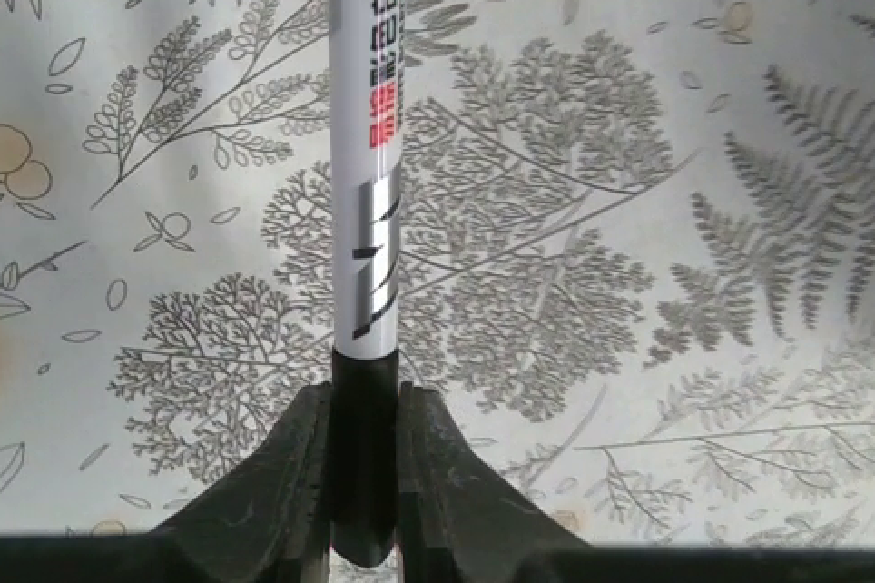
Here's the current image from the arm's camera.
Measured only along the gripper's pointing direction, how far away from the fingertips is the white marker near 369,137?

~0.6 centimetres.

